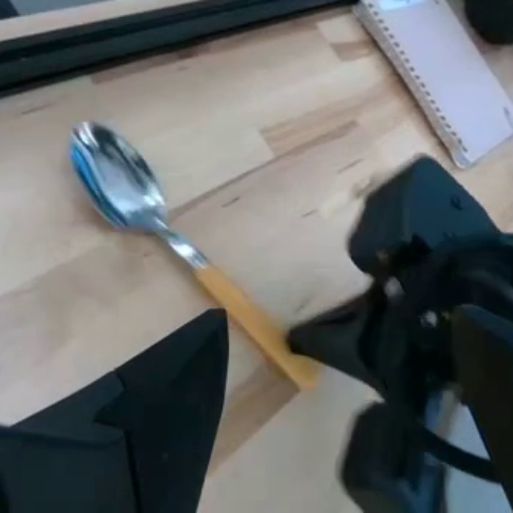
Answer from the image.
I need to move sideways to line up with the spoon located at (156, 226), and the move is 9.0 centimeters left.
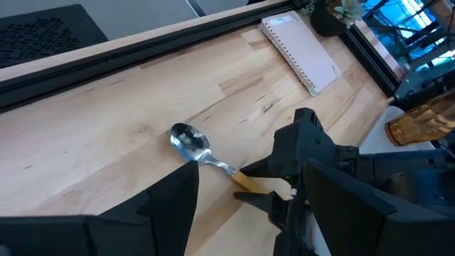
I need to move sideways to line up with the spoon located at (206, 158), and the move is 4.1 centimeters left.
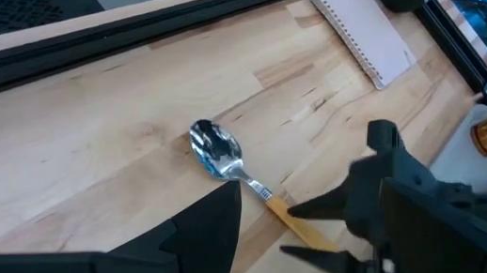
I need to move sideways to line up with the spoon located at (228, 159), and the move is 6.2 centimeters left.
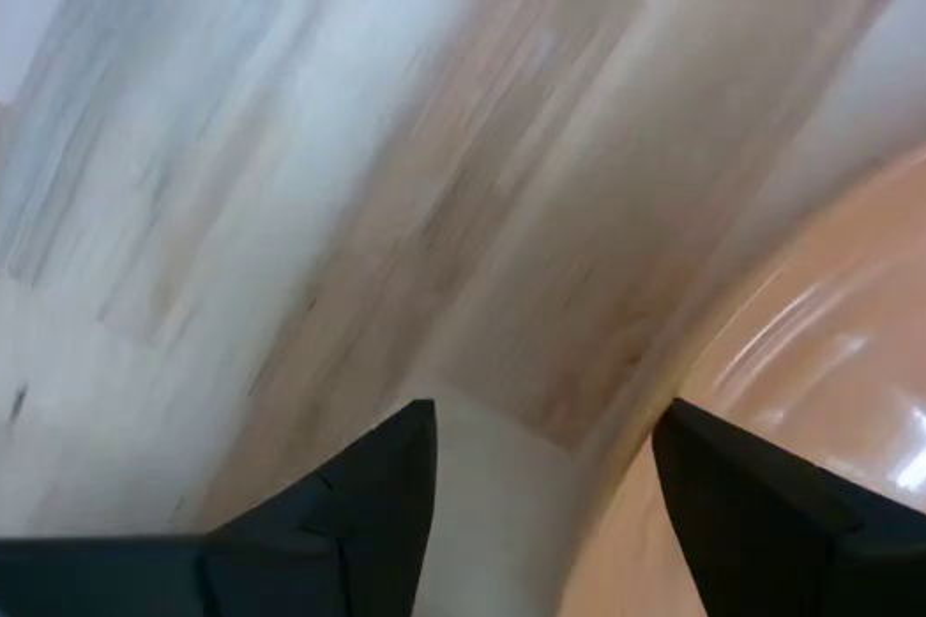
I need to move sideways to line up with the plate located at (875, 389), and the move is 8.4 centimeters right.
